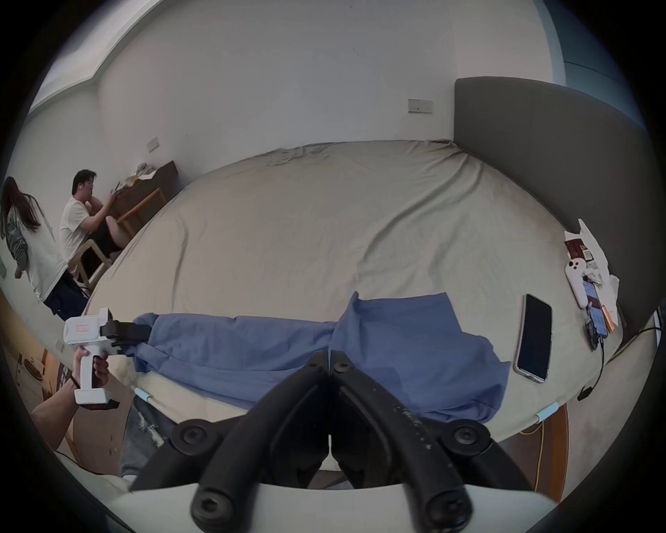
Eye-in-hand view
Prompt: Can you tell me whether the spot at (424, 109) or the spot at (203, 348) is closer to the camera?
Response: The spot at (203, 348).

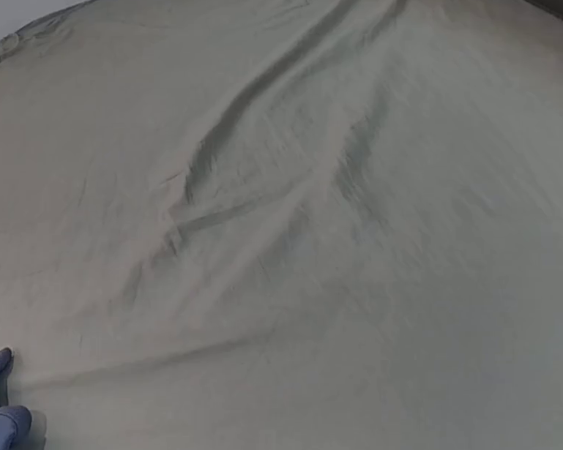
Prompt: Can you tell me whether the spot at (168, 9) or the spot at (427, 278) is closer to the camera?
Response: The spot at (427, 278).

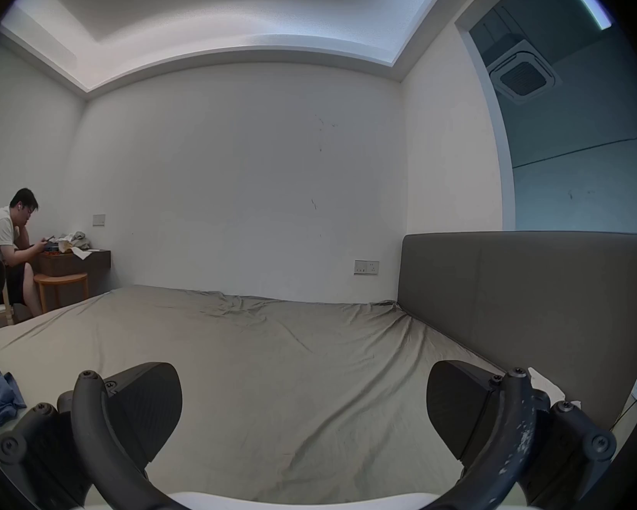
Prompt: Can you tell me whether the spot at (371, 262) or the spot at (335, 321) is closer to the camera?
Response: The spot at (335, 321).

